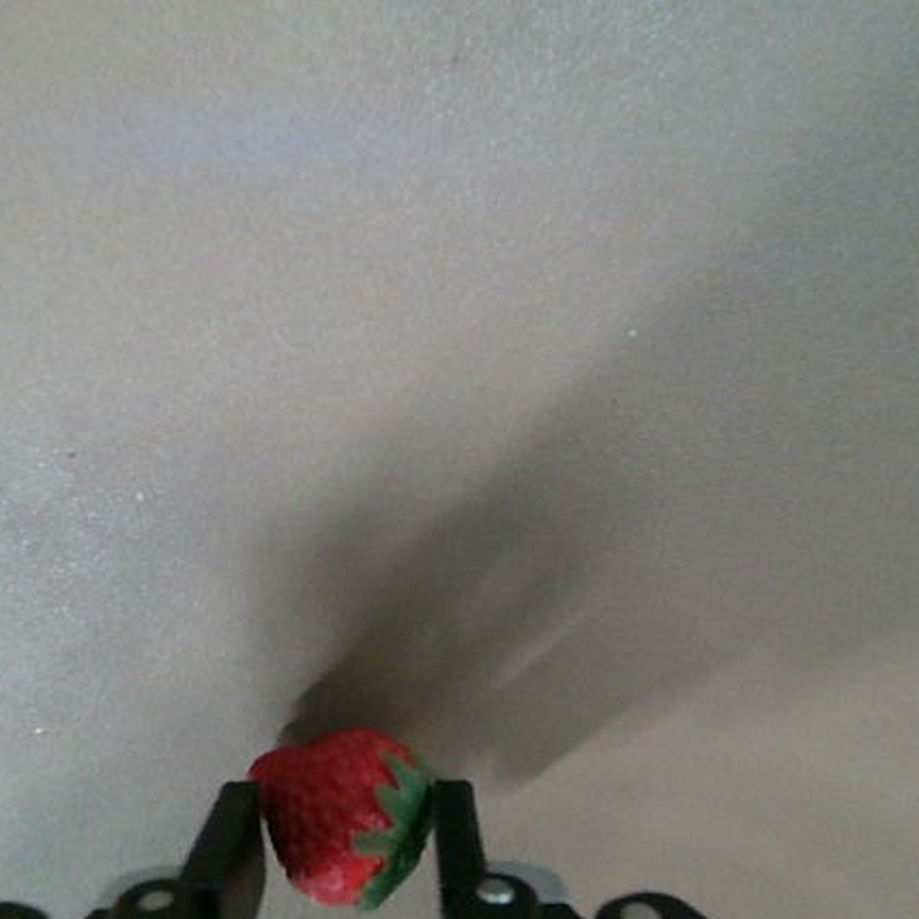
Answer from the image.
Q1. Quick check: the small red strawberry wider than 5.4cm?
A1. No

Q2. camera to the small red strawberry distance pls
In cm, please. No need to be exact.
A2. 14

